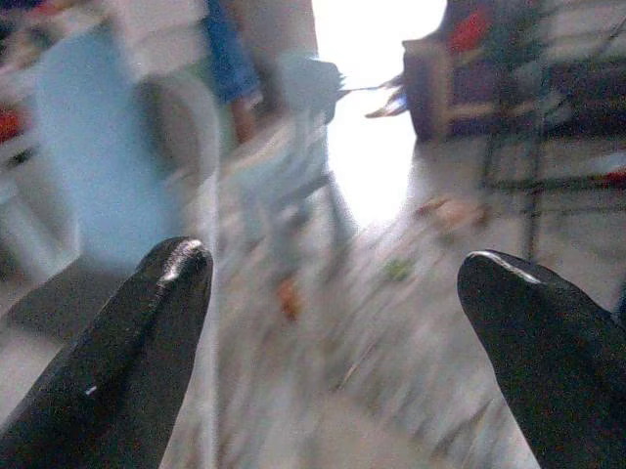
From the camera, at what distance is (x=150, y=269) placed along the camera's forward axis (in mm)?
80

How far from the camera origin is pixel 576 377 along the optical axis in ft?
0.210

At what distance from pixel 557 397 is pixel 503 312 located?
0.069 feet

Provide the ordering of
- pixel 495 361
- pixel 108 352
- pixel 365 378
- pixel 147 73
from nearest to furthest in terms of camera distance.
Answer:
pixel 108 352 < pixel 495 361 < pixel 147 73 < pixel 365 378

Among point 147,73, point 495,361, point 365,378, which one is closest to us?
point 495,361

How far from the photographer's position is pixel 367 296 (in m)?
1.115

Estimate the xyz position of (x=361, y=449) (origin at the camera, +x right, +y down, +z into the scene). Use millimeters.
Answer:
(95, 440, 794)

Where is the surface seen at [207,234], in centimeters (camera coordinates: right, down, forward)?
(-18.7, 0.0, 68.5)

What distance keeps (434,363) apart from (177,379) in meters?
0.927

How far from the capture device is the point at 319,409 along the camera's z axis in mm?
869

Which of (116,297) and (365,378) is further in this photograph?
(365,378)

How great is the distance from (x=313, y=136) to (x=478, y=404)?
2.873 ft

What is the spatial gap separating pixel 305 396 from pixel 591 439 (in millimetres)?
908

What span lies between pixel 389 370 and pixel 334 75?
797 millimetres

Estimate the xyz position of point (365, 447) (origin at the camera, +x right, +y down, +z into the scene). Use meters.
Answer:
(0.103, 0.437, 0.795)

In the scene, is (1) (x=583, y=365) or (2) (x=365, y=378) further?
(2) (x=365, y=378)

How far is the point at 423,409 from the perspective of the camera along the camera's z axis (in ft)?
2.737

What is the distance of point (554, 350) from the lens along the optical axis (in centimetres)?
6.9

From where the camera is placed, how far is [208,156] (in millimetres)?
687

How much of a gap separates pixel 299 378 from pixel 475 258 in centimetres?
91.0

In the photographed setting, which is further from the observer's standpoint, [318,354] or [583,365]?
[318,354]

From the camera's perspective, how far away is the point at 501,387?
8.7cm

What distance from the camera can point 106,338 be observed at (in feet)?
0.204
